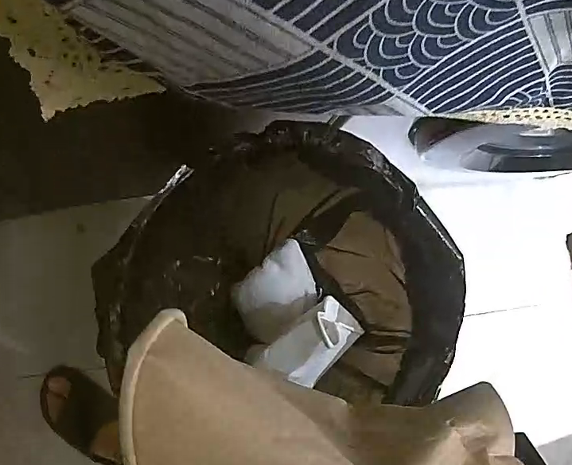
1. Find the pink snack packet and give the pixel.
I don't see any pink snack packet in this image.
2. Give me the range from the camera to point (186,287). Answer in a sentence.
The camera is 37.4 cm from point (186,287).
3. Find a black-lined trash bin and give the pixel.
(437,275)
